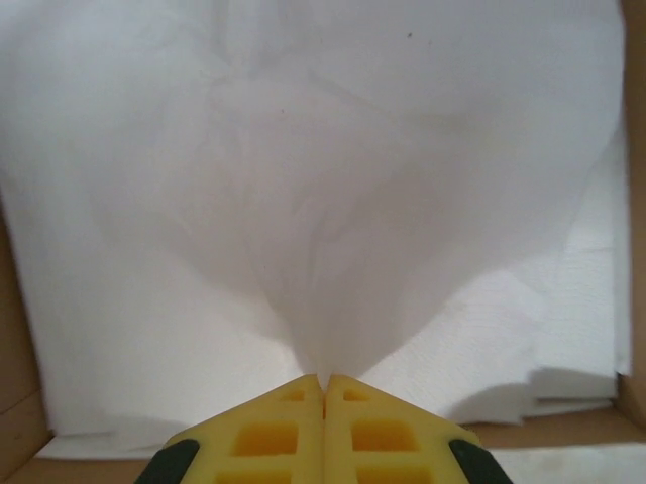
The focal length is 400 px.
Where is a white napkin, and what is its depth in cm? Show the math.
Pixel: (258, 194)
Edges: (9, 223), (569, 223)
Span in the image = 569 - 9 = 560 px
Physical span ≈ 18.1 cm
Distance = focal length × physical span / span in the image = 400 × 18.1 / 560 = 12.9 cm
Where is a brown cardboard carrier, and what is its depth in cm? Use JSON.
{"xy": [25, 434], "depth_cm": 13.8}
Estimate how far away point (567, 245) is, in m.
0.117
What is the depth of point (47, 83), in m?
0.123
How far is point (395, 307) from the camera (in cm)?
12.5
